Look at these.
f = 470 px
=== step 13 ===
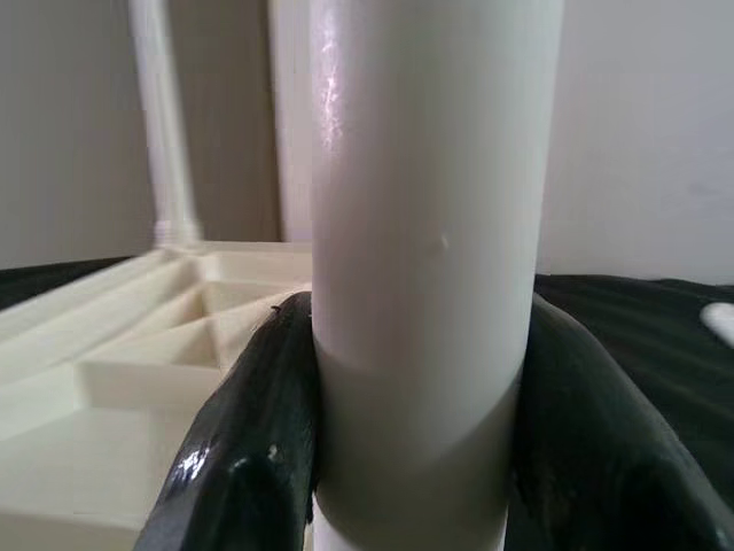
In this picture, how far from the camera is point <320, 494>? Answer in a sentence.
Point <320, 494> has a depth from the camera of 3.0 in.
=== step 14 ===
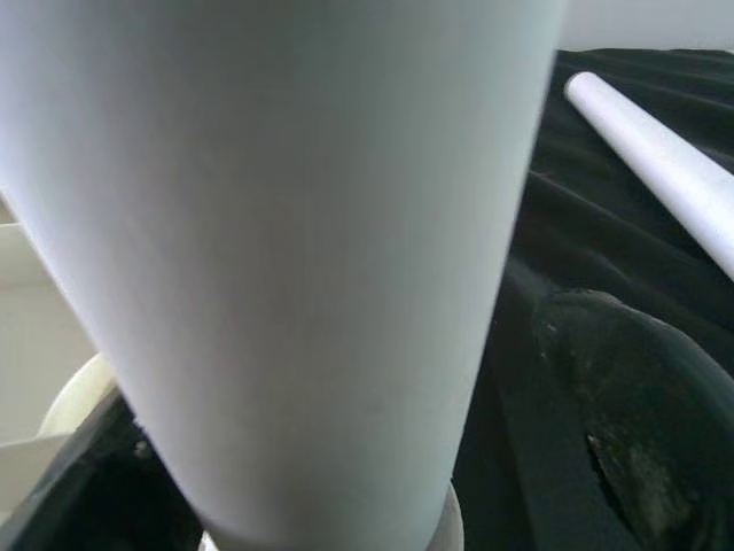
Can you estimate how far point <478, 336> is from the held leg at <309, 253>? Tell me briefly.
Straight-line distance, the held leg at <309, 253> to point <478, 336>: 1.2 in.
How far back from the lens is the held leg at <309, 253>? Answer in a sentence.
The distance from the camera to the held leg at <309, 253> is 1.8 in.
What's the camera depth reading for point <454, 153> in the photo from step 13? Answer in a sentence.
The distance between the camera and point <454, 153> in the photo from step 13 comes out to 2.3 in.
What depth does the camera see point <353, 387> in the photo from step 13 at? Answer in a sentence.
The distance between the camera and point <353, 387> in the photo from step 13 comes out to 2.6 in.
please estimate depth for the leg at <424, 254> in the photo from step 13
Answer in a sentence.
The distance from the camera to the leg at <424, 254> in the photo from step 13 is 2.4 in.
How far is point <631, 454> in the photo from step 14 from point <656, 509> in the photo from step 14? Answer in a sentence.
Measured point to point, point <631, 454> in the photo from step 14 and point <656, 509> in the photo from step 14 are 0.3 in apart.
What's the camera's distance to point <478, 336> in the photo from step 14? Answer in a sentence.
The distance between the lens and point <478, 336> in the photo from step 14 is 2.5 in.
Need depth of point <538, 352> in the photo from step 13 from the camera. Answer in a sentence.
Point <538, 352> in the photo from step 13 has a depth from the camera of 2.7 in.
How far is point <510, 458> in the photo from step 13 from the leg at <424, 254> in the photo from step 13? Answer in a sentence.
The distance separating point <510, 458> in the photo from step 13 and the leg at <424, 254> in the photo from step 13 is roughly 1.4 in.
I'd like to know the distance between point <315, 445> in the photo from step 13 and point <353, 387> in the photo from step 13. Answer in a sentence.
The distance from point <315, 445> in the photo from step 13 to point <353, 387> in the photo from step 13 is 0.6 in.
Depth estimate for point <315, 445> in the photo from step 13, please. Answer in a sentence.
Point <315, 445> in the photo from step 13 appears at a camera distance of 2.9 in.
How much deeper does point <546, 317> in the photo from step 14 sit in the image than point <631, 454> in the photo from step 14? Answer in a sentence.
Relative to point <631, 454> in the photo from step 14, point <546, 317> in the photo from step 14 is further back by 1.0 in.
